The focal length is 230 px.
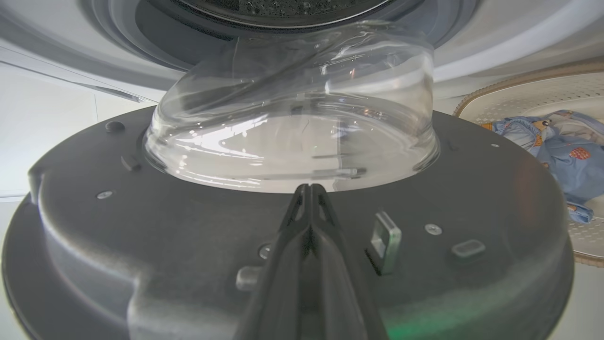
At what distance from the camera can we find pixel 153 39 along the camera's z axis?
0.209m

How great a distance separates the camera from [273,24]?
278mm

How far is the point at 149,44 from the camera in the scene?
20.9 centimetres

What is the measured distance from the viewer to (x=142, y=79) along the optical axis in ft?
1.037

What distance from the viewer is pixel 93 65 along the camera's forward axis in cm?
26.5

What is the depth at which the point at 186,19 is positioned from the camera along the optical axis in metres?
0.229

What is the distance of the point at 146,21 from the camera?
191 millimetres

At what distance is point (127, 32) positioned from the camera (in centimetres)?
18.1

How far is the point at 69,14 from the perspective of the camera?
0.530ft
